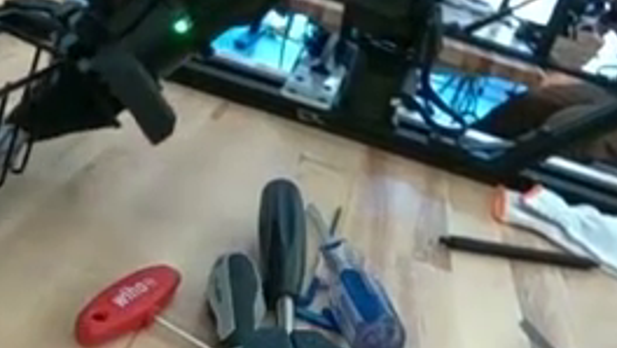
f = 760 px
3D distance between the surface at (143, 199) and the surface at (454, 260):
210 mm
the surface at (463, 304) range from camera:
462 mm
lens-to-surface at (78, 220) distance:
418 mm
